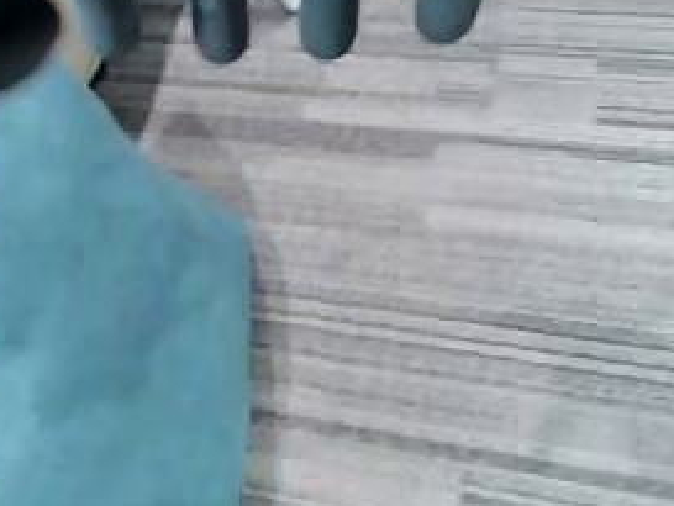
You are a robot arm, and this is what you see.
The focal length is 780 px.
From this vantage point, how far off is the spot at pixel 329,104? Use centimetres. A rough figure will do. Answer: 73 centimetres.
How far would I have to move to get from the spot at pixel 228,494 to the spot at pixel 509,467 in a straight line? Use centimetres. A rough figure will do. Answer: 20 centimetres.
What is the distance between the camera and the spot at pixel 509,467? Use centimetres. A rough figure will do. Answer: 59 centimetres.
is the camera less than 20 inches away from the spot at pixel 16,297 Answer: Yes.
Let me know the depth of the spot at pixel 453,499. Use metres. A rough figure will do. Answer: 0.58 metres.
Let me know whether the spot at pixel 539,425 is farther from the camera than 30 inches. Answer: No.
